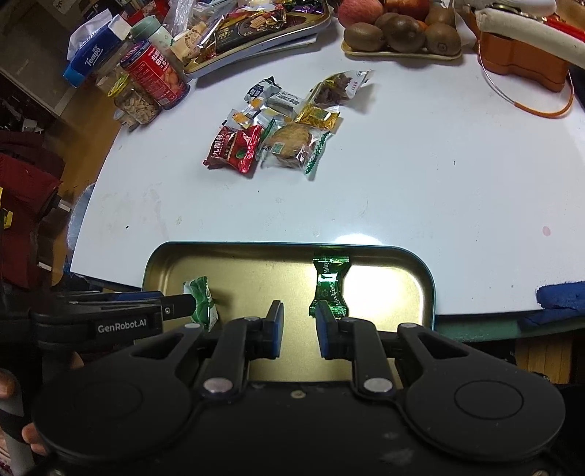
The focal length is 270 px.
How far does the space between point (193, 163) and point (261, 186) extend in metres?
0.14

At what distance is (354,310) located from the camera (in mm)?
231

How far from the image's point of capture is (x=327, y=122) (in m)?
0.31

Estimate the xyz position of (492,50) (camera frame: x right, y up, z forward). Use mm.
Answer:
(264, 260, 233)

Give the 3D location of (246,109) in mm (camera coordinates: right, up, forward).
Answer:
(-75, 182, 345)

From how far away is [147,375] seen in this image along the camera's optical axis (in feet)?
0.17

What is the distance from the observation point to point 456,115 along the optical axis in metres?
0.26

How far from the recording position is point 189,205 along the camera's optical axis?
0.35 m

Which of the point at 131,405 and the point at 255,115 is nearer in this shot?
the point at 131,405

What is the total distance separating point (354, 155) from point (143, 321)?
10.21 inches

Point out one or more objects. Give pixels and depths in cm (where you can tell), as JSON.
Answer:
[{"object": "tissue pack", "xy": [93, 56]}, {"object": "white table", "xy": [420, 175], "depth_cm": 25.6}, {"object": "red tin", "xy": [157, 74], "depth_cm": 40.2}]

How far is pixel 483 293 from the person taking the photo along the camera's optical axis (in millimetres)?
199

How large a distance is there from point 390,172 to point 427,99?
0.411ft

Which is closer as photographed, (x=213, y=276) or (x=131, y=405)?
(x=131, y=405)

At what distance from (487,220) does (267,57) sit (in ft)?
1.49

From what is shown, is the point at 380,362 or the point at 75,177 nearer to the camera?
the point at 380,362

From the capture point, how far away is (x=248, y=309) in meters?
0.27

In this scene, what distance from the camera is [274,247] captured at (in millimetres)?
256
